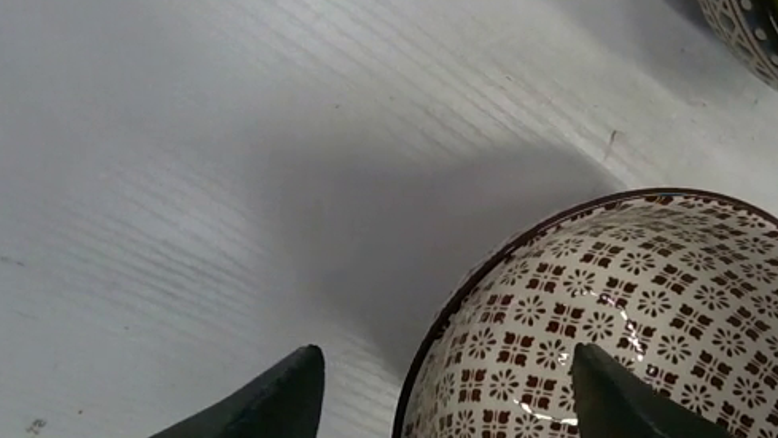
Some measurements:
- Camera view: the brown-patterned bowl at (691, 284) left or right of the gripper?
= right
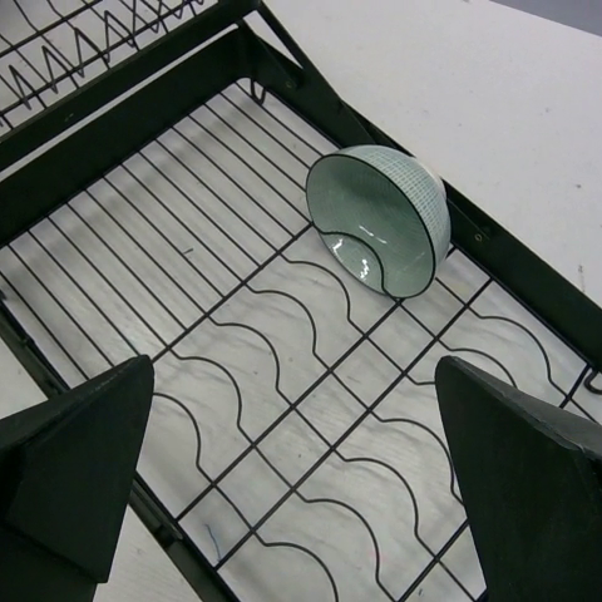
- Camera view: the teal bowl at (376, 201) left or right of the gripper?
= right
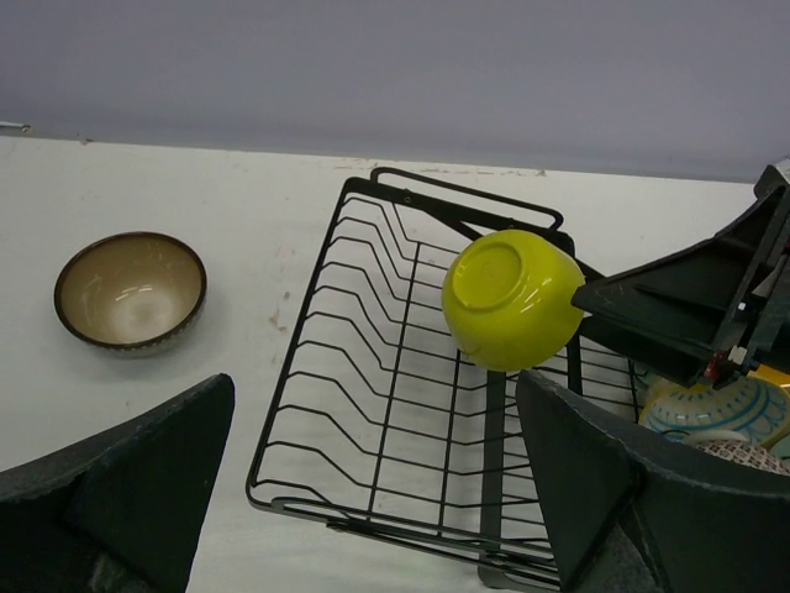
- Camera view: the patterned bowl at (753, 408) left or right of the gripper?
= right
